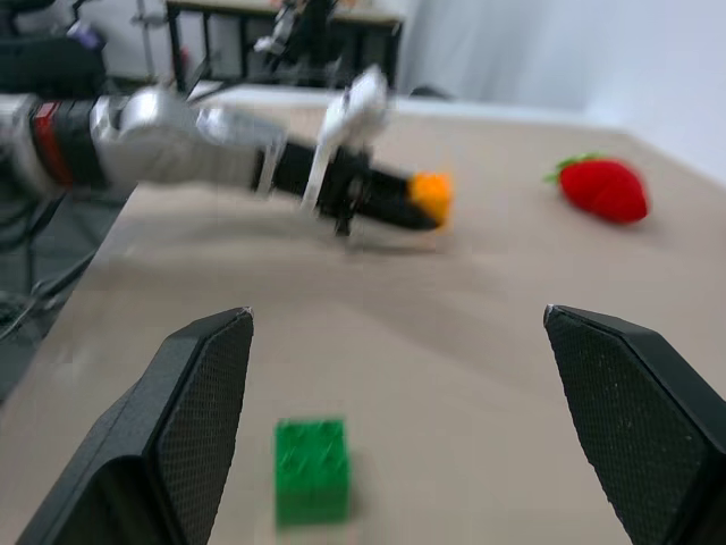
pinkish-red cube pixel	Not found
